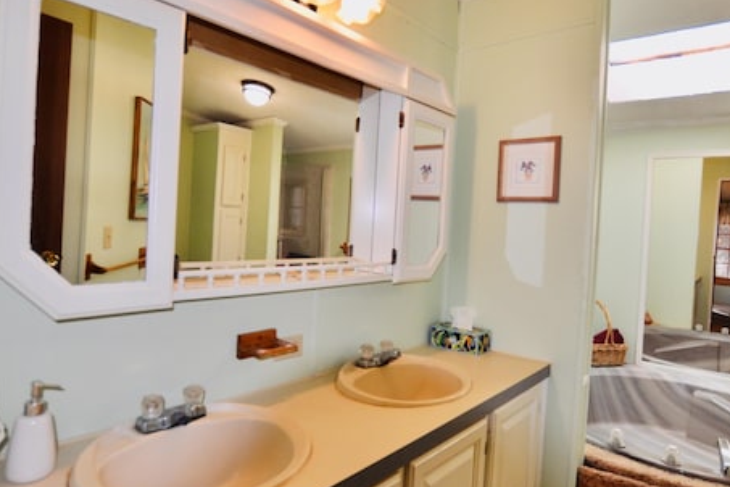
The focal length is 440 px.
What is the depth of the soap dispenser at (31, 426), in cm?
90.9
